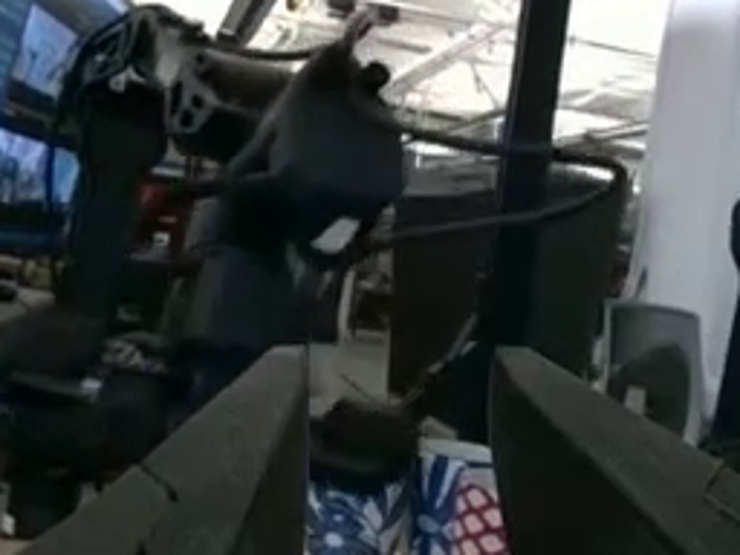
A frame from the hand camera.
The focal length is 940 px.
what is distance of pixel (663,143) to the camera
[centimeters] Roughly is fine. Reply in plain English. In camera coordinates, pixel (663,143) has a depth of 374 centimetres.
Of pixel (700,59) and pixel (472,429), which sits deeper in the scene? Reply in plain English. Between pixel (472,429) and pixel (700,59), the one that lies farther from the camera is pixel (700,59).
I'd like to know which is nearer the camera: pixel (302,140) or pixel (24,117). Reply in plain English. Depth-wise, of pixel (302,140) and pixel (24,117), the nearer is pixel (302,140).
distance from camera to pixel (1,125)? [centimeters] Roughly is fine. Reply in plain English. From where the picture was taken, pixel (1,125) is about 112 centimetres away.
Can you tell how far pixel (117,166) is from the camera? [centimeters] Roughly is fine. Reply in plain English. Pixel (117,166) appears at a camera distance of 67 centimetres.
